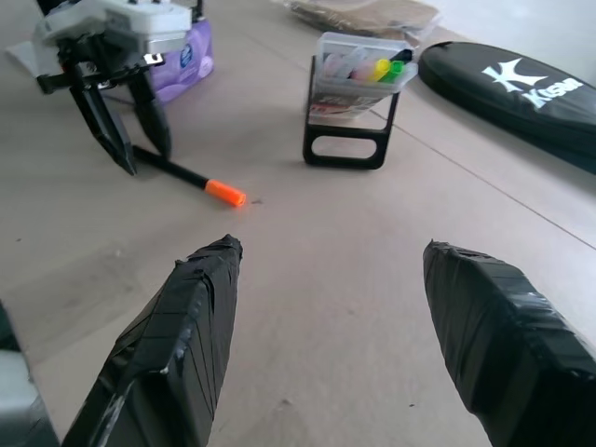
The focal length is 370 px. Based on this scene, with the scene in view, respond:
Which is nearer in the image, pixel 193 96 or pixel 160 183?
pixel 160 183

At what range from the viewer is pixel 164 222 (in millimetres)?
248

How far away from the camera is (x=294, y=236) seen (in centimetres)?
25.3

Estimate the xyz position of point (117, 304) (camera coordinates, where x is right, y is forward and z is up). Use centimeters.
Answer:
(-10.0, 20.6, -4.6)

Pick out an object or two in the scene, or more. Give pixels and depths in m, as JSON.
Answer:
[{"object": "pen", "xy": [182, 178], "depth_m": 0.276}]

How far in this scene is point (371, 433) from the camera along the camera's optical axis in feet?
0.568

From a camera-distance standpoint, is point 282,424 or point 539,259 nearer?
point 282,424

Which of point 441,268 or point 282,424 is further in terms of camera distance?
point 282,424

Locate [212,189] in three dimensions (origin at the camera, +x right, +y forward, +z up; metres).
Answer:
(-0.059, 0.267, 0.025)

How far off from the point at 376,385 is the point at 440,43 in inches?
18.73

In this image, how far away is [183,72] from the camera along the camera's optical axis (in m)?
0.355

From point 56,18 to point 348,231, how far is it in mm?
232

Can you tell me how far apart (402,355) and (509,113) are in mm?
307

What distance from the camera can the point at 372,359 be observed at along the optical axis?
0.198 meters

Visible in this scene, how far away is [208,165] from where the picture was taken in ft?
0.960

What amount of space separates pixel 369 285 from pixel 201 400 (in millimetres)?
176

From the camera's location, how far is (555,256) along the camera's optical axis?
0.272m

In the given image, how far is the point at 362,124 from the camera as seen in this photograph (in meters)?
0.355
